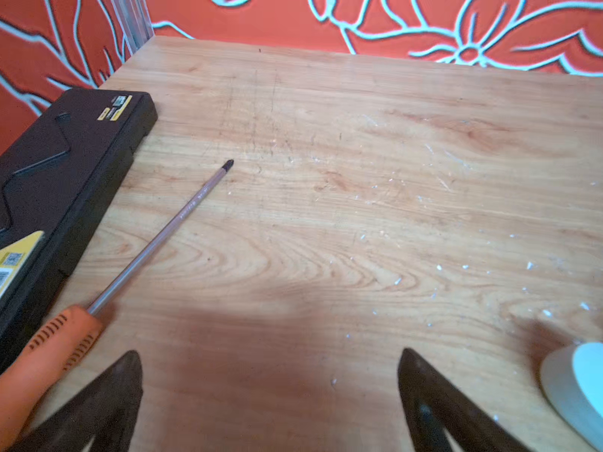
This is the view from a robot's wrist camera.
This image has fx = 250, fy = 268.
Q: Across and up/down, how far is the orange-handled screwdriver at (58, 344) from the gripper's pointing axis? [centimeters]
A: 10.6 cm to the left / 2.3 cm down
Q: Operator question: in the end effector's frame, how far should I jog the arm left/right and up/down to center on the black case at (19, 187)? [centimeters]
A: 18.4 cm to the left / 2.3 cm up
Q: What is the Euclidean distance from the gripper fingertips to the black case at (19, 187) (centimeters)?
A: approximately 21.8 cm
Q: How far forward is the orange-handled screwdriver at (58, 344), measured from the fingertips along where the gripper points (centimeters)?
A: approximately 2.5 cm
